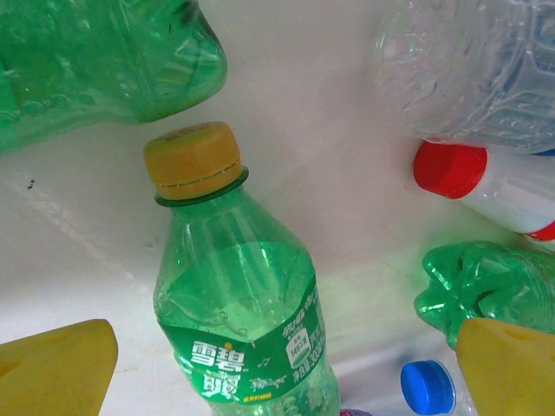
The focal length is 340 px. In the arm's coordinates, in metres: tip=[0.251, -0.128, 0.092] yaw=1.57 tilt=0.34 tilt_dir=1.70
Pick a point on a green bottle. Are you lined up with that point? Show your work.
Green bottle: at (234, 285)
Spot straight below the gripper: (262, 292)
Error right in the picture ≈ -0.008 m
Error up in the picture ≈ 0.003 m
Picture right, in the arm's axes = (cos(yaw), sin(yaw)) = (cos(1.57), sin(1.57)) = (0.001, 1.000)
Picture up, in the arm's axes = (-sin(yaw), cos(yaw)) = (-1.000, 0.001)
Move = error right × picture right + error up × picture up = -0.008 × (0.001, 1.000) + 0.003 × (-1.000, 0.001) = (-0.003, -0.008) m
Target = tip + move = (0.251, -0.128) + (-0.003, -0.008) = (0.248, -0.136) m
Length of the move = √((-0.003)² + (-0.008)²) = 0.009 m
Lined up (within 0.02 m)? 0.009 < 0.02, so yes
